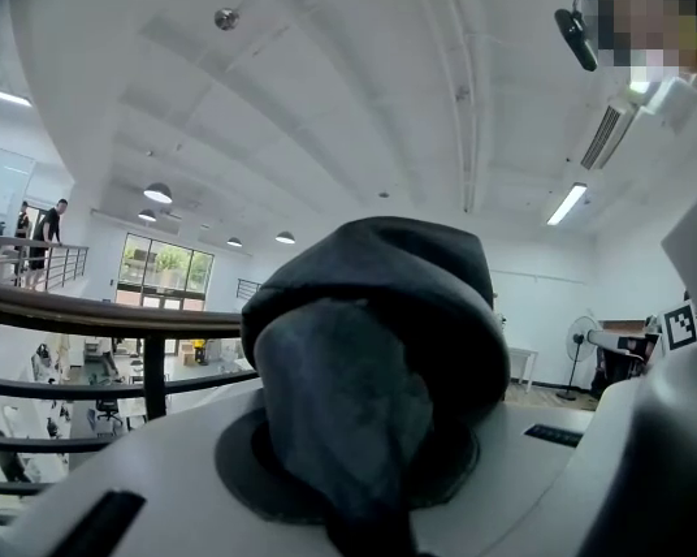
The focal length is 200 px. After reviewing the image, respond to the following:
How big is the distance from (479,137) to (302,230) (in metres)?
5.045

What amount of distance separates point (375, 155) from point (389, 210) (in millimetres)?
1780

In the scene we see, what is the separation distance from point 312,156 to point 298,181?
0.990 meters

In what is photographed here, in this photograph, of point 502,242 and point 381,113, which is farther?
point 502,242

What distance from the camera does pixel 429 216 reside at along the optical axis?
429.1 centimetres

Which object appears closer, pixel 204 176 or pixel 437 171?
pixel 437 171

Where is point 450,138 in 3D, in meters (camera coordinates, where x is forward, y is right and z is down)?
(2.307, 1.475, -1.992)

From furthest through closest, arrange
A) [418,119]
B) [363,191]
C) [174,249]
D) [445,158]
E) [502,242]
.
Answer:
[174,249], [363,191], [502,242], [445,158], [418,119]

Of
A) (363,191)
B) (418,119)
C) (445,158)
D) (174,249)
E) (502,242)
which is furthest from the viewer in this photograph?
(174,249)

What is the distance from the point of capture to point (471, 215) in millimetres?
3833

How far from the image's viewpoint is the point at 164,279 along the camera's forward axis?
217.59 inches

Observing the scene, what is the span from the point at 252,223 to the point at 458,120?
618.6cm

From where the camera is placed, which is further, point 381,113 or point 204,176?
point 204,176

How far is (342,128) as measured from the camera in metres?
2.616

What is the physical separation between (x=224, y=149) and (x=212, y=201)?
2232mm

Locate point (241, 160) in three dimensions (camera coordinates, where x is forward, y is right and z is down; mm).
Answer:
(3422, -2214, -2485)

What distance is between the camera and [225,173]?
3742 millimetres

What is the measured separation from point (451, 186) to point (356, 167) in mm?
1890

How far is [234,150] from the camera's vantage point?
10.333 ft

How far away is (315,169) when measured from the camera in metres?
3.757

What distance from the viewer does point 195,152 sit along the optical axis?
9.717ft

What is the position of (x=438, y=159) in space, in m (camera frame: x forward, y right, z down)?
(2.810, 1.497, -1.950)

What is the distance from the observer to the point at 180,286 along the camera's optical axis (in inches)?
238.03
